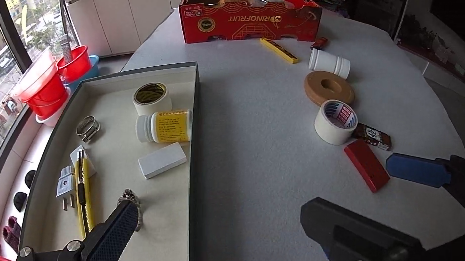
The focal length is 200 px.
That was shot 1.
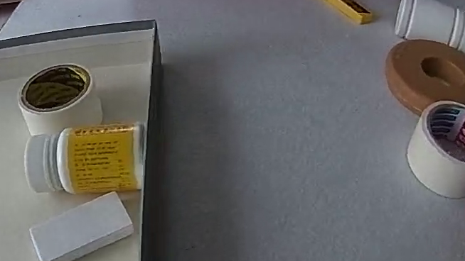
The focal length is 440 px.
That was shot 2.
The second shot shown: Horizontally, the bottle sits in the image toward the left.
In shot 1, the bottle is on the left.
